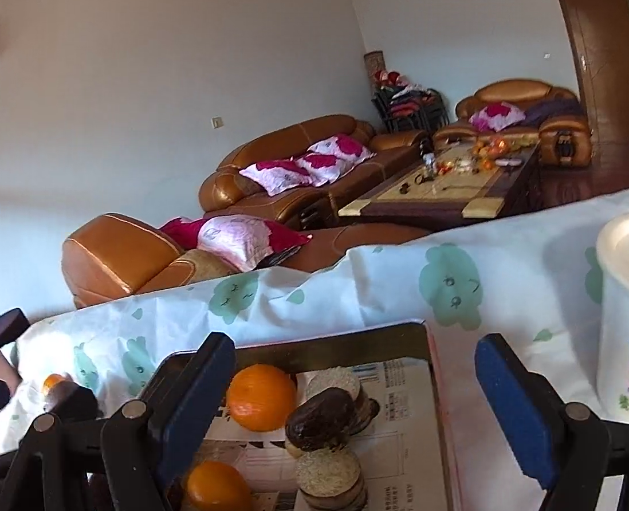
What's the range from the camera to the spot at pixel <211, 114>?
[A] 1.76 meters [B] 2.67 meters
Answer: [B] 2.67 meters
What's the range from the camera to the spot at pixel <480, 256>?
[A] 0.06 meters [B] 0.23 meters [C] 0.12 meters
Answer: [B] 0.23 meters
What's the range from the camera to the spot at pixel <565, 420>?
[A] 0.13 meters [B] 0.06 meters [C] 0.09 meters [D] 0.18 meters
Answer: [B] 0.06 meters
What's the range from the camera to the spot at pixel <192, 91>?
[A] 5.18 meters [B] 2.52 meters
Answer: [B] 2.52 meters
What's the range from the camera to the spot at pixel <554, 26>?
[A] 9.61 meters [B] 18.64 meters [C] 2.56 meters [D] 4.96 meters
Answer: [C] 2.56 meters
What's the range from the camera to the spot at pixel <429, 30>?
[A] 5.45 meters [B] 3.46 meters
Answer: [B] 3.46 meters
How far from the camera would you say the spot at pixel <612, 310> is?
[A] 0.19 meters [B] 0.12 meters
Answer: [B] 0.12 meters
